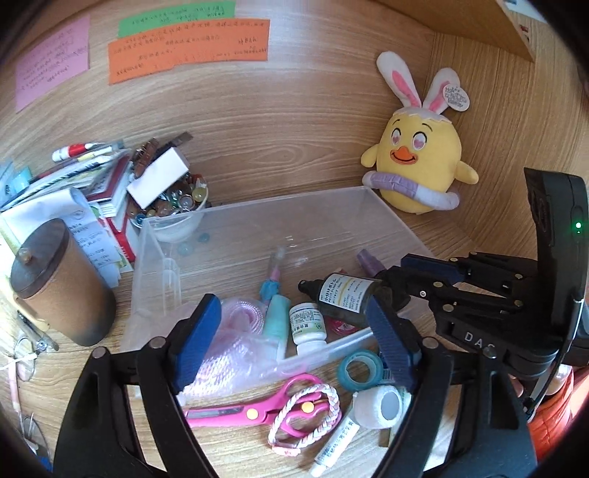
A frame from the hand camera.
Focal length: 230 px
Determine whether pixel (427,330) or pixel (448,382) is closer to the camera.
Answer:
pixel (448,382)
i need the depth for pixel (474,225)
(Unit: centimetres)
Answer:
31.6
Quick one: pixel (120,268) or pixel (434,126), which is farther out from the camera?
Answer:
pixel (434,126)
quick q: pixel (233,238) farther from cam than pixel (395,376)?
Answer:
yes
